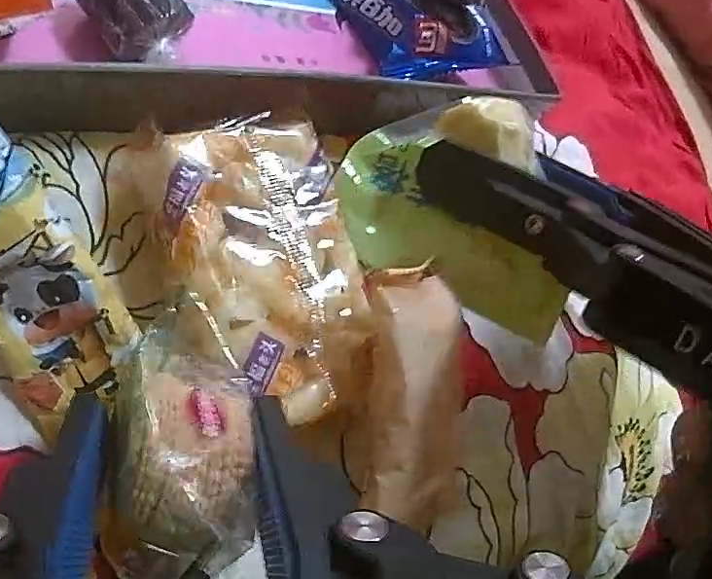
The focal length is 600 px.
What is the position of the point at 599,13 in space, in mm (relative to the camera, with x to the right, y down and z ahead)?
(214, -213, 428)

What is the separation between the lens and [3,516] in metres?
0.069

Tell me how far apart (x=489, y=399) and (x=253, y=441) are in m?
0.111

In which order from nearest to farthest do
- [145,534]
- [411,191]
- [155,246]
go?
[145,534], [155,246], [411,191]

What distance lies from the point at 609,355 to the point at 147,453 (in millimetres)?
201

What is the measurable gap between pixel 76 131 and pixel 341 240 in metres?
0.078

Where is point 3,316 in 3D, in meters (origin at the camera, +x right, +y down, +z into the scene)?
(-0.073, 0.007, 0.111)

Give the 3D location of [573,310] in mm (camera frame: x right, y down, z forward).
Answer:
(94, 10, 244)

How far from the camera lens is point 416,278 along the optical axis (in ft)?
0.523

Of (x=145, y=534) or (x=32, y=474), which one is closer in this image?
(x=32, y=474)

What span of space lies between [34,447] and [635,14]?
2.146 feet

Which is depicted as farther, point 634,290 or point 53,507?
point 634,290

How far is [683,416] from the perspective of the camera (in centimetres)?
18.9

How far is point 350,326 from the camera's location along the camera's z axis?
154 mm

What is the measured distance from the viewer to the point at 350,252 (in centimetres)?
16.0

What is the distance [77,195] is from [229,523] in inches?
3.58

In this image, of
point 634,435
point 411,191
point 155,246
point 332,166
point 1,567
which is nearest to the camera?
point 1,567

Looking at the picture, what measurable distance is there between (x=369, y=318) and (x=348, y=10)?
142 millimetres

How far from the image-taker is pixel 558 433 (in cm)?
21.0

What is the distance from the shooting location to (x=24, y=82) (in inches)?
4.66

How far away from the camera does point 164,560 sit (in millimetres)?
106

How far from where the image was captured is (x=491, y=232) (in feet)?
0.541

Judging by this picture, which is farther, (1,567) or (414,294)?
(414,294)
